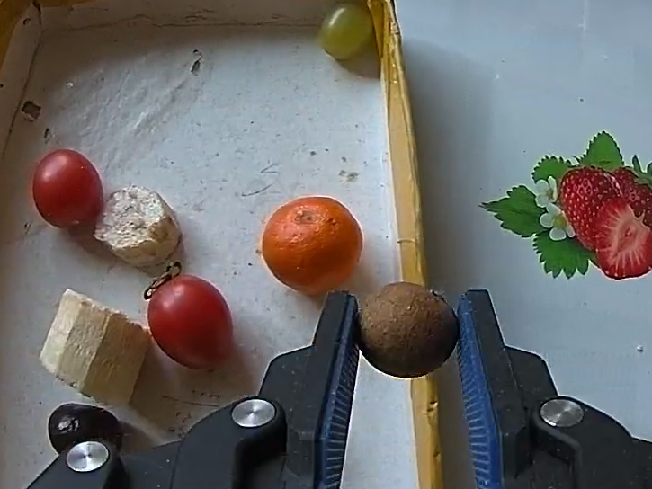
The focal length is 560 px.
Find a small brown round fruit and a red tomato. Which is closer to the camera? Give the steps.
Small brown round fruit: pixel (410, 327), depth: about 10.9 cm
Red tomato: pixel (65, 181), depth: about 18.5 cm
Compare the depths: 10.9 < 18.5
Answer: small brown round fruit
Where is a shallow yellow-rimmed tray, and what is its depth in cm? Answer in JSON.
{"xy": [180, 67], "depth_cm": 24.3}
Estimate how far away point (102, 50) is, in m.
0.238
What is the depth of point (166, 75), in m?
0.239
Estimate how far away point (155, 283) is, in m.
0.197
